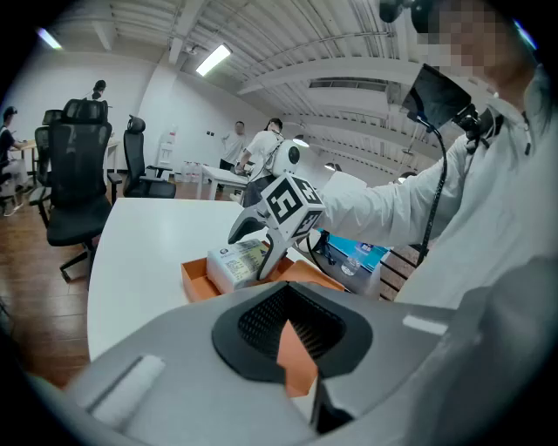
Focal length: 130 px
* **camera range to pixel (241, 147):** 2465 mm
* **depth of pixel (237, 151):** 2460 mm
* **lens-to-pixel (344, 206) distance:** 240 mm
